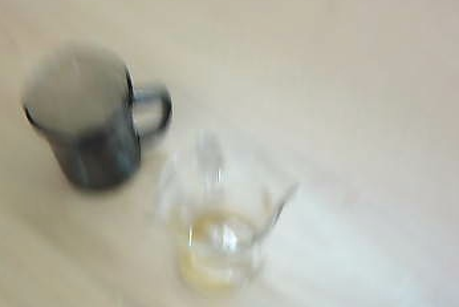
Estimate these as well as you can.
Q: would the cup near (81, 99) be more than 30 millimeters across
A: yes
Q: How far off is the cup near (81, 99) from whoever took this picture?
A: 0.35 meters
